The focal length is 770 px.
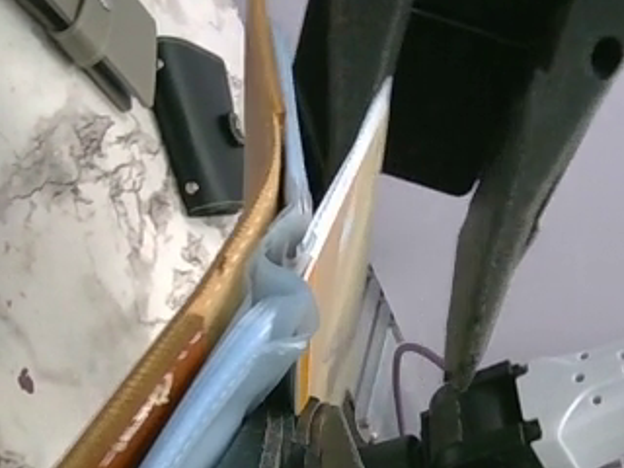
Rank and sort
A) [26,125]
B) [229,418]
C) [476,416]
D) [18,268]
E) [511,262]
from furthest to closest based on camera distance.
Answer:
1. [476,416]
2. [26,125]
3. [18,268]
4. [511,262]
5. [229,418]

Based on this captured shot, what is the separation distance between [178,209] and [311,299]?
0.339 metres

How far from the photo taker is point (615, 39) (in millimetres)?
176

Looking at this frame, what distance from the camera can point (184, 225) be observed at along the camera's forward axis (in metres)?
0.445

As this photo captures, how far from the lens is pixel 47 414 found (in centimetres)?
28.4

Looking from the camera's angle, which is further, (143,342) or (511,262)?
(143,342)

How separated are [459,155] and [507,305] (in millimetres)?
558

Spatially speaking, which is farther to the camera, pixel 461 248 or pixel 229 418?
pixel 461 248

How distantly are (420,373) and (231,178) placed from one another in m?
0.405

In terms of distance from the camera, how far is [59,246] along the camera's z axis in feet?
1.080

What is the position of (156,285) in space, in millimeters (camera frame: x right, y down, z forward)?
(-79, 27, 393)

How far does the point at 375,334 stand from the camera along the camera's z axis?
2.388ft

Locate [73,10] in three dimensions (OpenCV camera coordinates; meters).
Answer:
(-0.111, -0.103, 0.373)

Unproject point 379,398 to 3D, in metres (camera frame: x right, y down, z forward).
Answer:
(0.061, 0.148, 0.676)

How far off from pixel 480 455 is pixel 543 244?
34.5 centimetres

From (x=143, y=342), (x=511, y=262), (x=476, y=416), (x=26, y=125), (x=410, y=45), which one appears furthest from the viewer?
(x=476, y=416)

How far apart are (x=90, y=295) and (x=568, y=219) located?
1.658ft

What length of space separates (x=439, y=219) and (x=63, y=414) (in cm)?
50.9

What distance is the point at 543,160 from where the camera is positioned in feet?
0.572

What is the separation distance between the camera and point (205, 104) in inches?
18.74

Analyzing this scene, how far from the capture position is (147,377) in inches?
3.55

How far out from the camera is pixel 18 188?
1.041ft

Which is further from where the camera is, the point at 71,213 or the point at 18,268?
the point at 71,213
